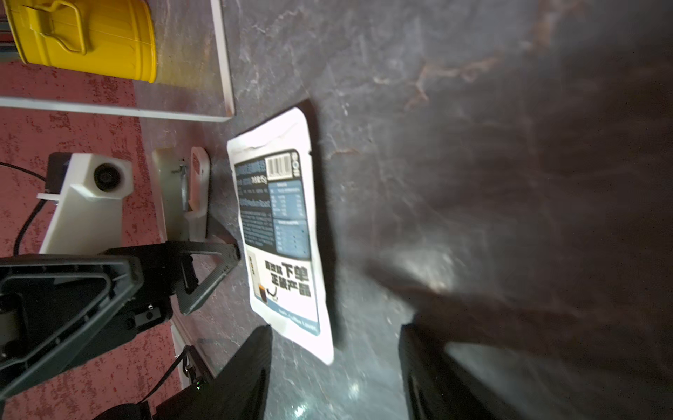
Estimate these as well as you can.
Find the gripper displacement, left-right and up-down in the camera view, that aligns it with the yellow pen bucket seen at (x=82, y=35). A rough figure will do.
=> 27 centimeters left and 13 centimeters up should do it.
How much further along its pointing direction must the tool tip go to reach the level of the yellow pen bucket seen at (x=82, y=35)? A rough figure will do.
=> Roughly 24 centimeters ahead of the tips.
